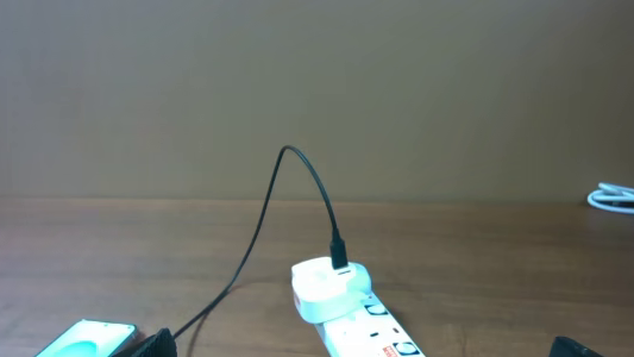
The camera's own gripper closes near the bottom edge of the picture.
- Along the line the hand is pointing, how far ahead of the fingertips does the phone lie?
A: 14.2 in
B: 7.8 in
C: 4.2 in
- B
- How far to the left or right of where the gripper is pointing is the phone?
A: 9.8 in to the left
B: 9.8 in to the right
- A
